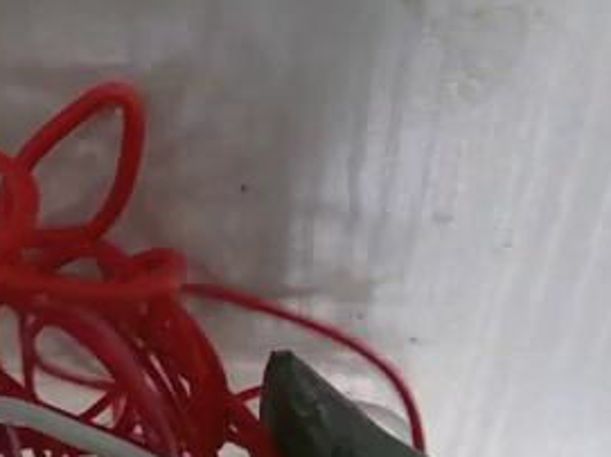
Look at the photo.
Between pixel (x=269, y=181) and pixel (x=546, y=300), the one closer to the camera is pixel (x=269, y=181).
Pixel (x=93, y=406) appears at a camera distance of 15 cm.
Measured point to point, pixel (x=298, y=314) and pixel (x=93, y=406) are 4 cm apart.
